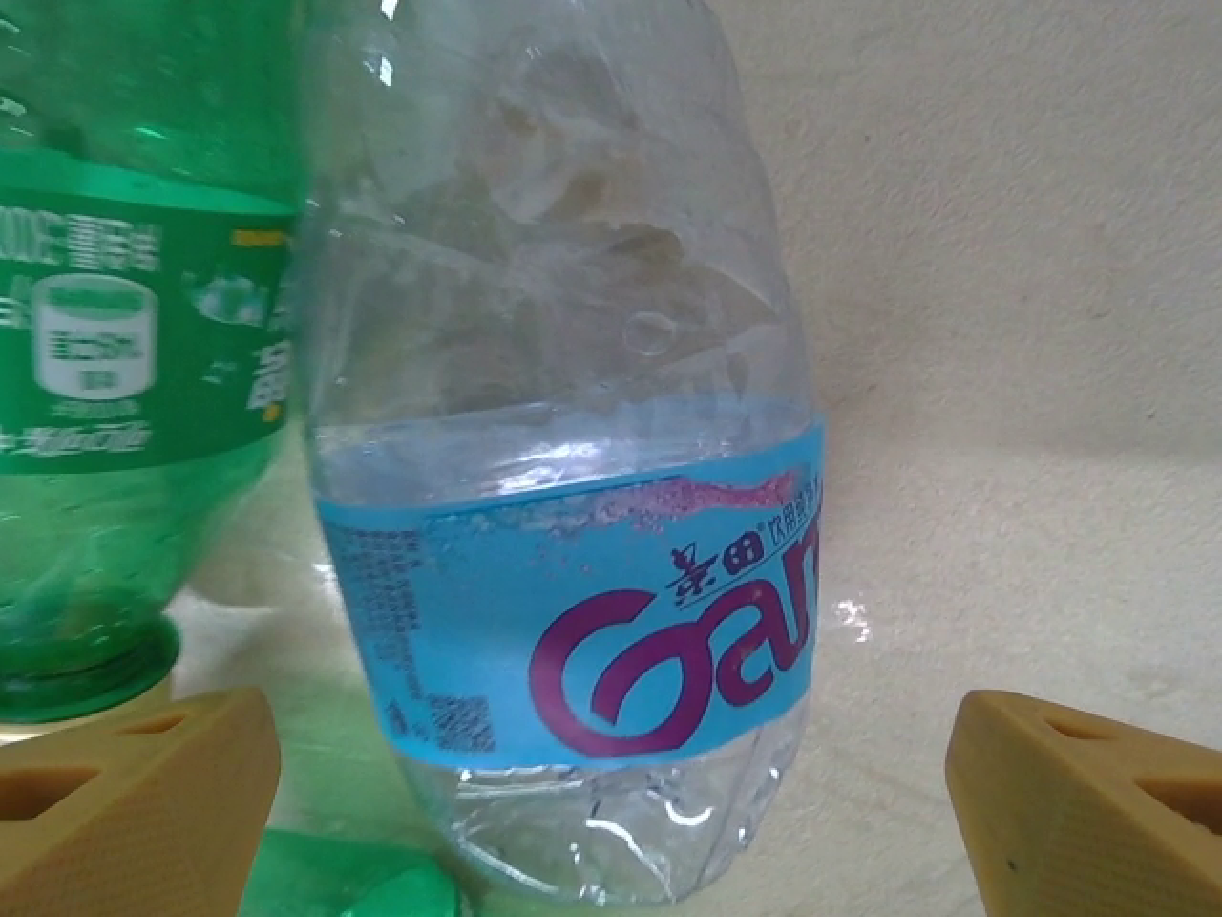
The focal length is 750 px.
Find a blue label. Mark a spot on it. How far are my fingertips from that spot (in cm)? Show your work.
Where the fingertips would meet: at (611, 725), depth ≈ 9.4 cm
Blue label: at (621, 621), depth ≈ 9.0 cm
Ahead = object depth - fingertip depth = 9.0 - 9.4 = -0.4 cm
Right of the fingertips ≈ 0.1 cm
Down from the fingertips ≈ -1.4 cm
Total distance = √(ahead² + right² + down²) = √((-0.4)² + 0.1² + (-1.4)²) = 1.5 cm
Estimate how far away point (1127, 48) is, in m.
0.11
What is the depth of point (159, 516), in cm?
9.7
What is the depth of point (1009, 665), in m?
0.14
